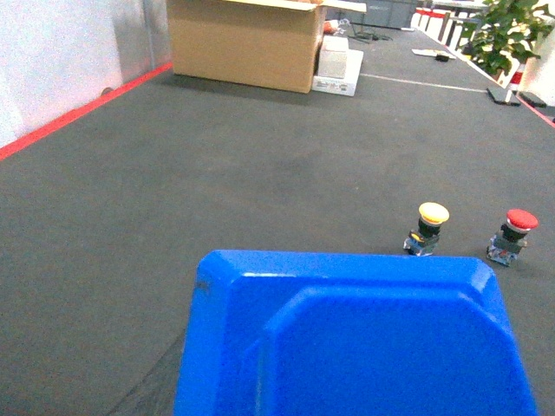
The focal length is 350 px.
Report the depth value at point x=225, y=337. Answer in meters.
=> It's 0.07 meters away.
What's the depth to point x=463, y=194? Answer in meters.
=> The depth is 0.70 meters.
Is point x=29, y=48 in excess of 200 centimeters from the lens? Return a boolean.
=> false
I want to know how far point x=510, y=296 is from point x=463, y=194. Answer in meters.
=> My estimate is 0.28 meters.
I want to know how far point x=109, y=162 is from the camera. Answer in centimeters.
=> Its depth is about 68 centimeters.
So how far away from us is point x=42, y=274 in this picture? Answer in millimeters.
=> 445 millimeters or so.
